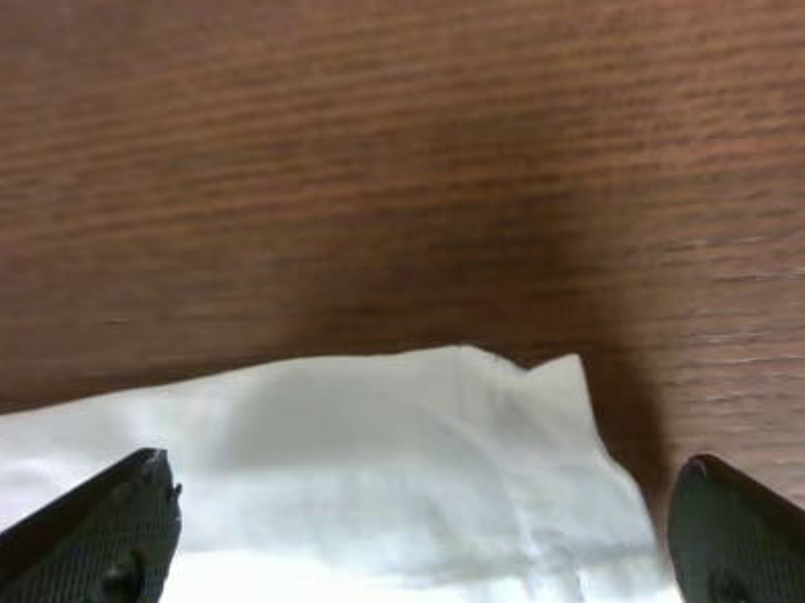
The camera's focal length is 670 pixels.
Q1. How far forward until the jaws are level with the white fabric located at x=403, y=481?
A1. I'd say 0.5 in.

